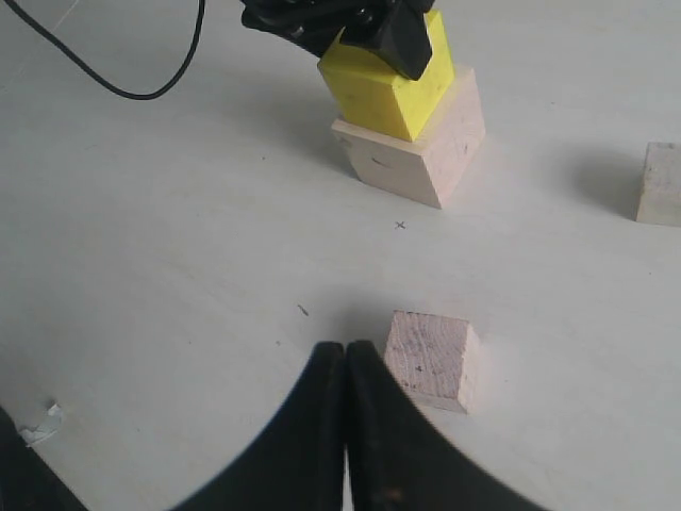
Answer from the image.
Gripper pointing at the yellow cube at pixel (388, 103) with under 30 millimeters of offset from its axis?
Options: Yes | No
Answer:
No
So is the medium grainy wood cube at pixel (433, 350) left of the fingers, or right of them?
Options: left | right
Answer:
right
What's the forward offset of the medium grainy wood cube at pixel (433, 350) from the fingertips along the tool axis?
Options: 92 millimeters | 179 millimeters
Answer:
179 millimeters
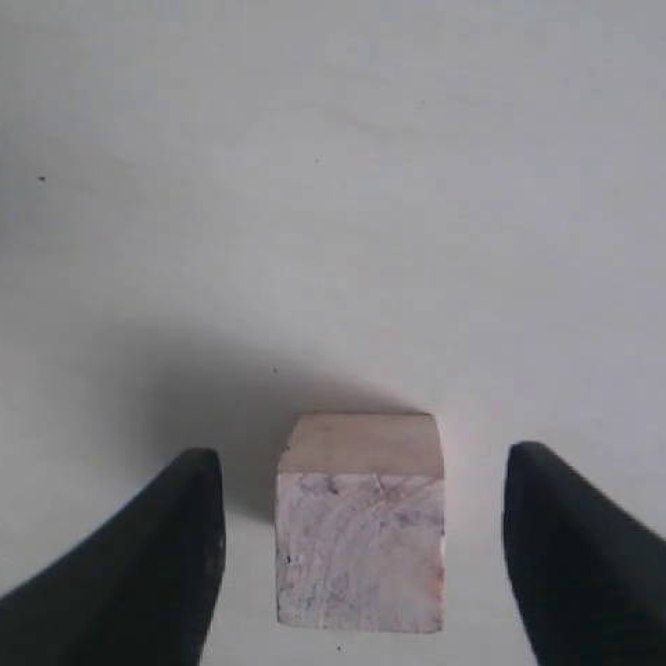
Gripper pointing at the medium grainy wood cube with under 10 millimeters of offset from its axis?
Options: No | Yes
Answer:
No
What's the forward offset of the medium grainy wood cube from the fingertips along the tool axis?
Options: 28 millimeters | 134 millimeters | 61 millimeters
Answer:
28 millimeters
